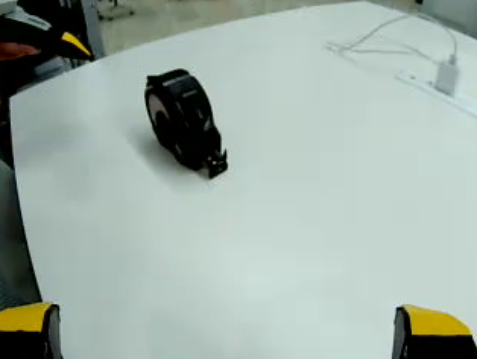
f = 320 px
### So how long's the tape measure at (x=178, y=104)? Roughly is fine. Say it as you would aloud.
Ten centimetres.

